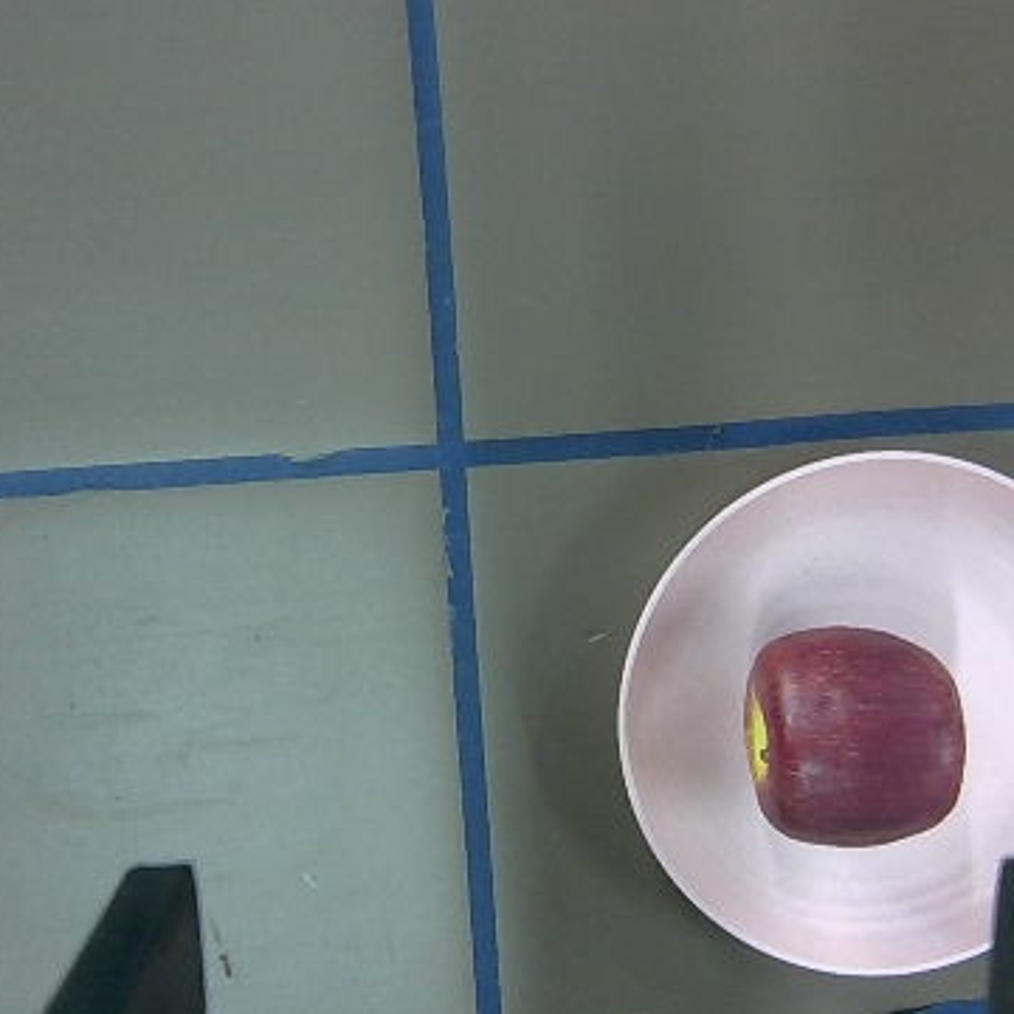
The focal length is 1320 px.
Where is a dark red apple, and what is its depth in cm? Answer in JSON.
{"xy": [854, 714], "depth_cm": 43.2}
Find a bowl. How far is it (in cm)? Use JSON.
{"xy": [930, 550], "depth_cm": 49.7}
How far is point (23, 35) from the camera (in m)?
0.469
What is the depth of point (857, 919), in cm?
50.8
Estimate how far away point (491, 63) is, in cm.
47.6
